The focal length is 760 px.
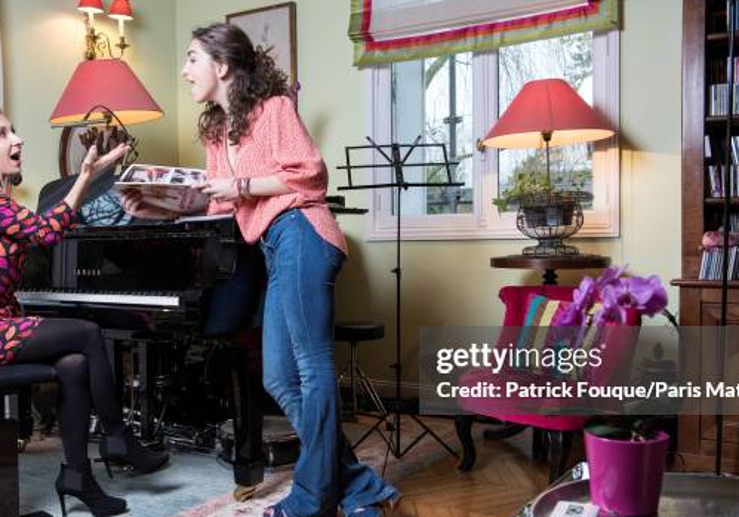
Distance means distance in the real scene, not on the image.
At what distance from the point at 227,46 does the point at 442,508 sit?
156 centimetres

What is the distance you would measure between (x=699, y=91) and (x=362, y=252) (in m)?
1.86

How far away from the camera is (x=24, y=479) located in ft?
8.73

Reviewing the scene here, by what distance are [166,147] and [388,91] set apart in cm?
147

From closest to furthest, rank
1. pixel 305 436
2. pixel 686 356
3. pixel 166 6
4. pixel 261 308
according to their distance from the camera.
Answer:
1. pixel 305 436
2. pixel 261 308
3. pixel 686 356
4. pixel 166 6

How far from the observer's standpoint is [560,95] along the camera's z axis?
3140mm

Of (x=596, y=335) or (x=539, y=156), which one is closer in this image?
(x=596, y=335)

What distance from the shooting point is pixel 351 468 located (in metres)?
2.20

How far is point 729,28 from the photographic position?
2.77 meters

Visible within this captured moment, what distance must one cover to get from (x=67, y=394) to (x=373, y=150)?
225cm

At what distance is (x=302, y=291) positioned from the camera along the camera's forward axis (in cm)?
208

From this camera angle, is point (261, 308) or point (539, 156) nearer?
point (261, 308)

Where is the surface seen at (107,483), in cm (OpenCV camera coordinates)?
(-91, 78, 261)

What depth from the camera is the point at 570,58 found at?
11.7 ft

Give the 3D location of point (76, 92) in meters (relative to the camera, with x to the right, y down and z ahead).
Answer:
(-1.35, -0.76, 3.47)

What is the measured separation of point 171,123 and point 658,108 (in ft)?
9.21

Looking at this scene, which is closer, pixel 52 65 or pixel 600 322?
pixel 600 322

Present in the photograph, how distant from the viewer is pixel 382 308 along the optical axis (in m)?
4.11

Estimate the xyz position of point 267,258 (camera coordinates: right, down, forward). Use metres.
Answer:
(-0.30, 0.00, 2.22)

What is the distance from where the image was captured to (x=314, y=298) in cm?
209

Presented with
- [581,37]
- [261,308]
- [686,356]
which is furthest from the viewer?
[581,37]

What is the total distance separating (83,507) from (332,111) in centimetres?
251

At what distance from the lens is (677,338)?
3.28 meters
